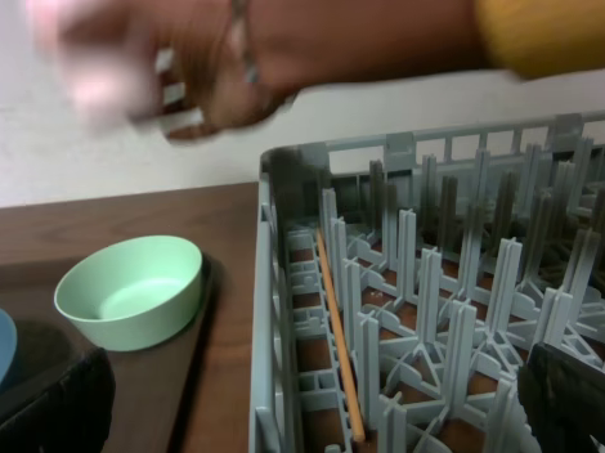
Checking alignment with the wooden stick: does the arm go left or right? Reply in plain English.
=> Right, that's it.
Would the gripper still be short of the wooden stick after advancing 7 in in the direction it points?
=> nope
